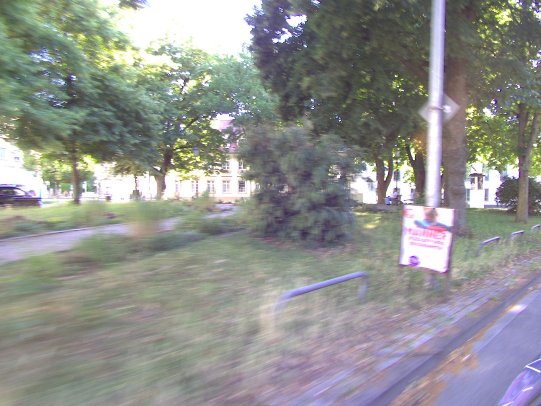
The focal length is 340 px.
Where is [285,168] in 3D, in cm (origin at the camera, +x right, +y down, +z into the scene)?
(29, -64, 649)

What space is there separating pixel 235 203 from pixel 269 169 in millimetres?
4698

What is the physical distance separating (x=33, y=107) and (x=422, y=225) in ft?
46.2

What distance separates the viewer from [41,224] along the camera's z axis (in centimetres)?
821

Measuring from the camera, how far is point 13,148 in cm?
1363

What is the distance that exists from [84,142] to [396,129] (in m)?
16.3

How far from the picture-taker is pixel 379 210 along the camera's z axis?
15285mm

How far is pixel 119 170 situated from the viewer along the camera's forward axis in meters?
26.1

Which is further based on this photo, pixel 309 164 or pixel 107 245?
pixel 309 164

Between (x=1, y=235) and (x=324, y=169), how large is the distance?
6745 mm

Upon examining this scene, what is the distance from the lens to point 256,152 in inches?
283

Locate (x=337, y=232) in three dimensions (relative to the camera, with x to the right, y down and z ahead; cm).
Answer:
(142, 59, 710)

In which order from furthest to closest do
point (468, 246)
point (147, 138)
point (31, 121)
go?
point (147, 138)
point (31, 121)
point (468, 246)

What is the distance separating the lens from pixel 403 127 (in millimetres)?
10282

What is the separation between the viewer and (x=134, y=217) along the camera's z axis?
229 inches

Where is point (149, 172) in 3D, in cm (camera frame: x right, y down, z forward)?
(-1009, -242, 2786)

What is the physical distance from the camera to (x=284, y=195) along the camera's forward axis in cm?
793

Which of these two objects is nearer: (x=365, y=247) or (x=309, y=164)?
(x=309, y=164)

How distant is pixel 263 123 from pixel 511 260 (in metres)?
6.12

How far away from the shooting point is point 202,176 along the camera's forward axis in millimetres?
40374

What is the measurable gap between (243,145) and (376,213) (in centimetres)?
751

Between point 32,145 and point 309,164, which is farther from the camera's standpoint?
point 32,145

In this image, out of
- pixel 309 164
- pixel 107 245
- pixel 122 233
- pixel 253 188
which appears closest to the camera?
pixel 107 245
